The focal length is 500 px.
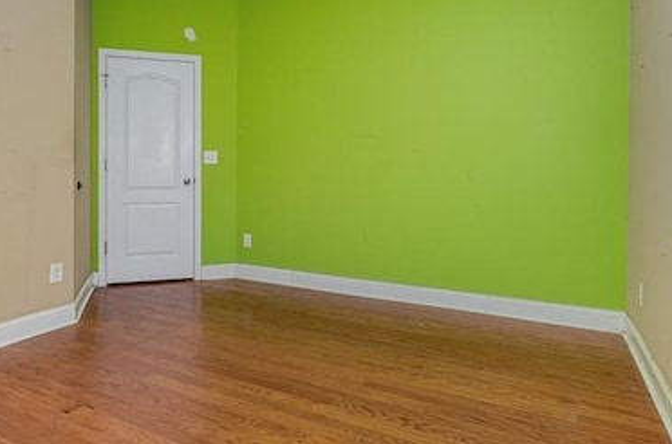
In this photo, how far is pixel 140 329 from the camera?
324cm

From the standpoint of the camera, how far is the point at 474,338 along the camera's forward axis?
3.18 metres

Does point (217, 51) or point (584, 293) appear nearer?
point (584, 293)

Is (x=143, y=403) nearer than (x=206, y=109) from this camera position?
Yes

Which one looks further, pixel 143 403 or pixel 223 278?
pixel 223 278

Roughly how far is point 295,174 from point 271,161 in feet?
0.90

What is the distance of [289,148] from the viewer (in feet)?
14.3

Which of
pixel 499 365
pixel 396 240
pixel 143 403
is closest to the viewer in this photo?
pixel 143 403

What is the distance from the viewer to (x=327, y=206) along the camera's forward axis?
13.9 feet

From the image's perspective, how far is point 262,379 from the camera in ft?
8.38

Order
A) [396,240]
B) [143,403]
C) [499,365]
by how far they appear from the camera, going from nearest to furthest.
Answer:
[143,403], [499,365], [396,240]

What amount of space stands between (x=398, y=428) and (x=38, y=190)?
256 centimetres

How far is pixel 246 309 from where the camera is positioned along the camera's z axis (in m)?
3.74

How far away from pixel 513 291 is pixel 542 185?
76 centimetres

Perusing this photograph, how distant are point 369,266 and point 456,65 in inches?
66.5

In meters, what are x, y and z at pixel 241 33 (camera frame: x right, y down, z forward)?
(-0.90, -1.78, 4.46)

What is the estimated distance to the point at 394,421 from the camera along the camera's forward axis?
2.18 metres

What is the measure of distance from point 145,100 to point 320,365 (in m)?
2.86

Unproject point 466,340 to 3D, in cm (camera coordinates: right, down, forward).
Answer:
(78, 70, 315)

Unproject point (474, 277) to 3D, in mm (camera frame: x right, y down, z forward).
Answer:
(980, 376, 3684)

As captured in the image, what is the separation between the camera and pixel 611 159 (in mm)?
3194

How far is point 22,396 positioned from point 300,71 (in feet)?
10.1

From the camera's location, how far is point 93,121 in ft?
13.3
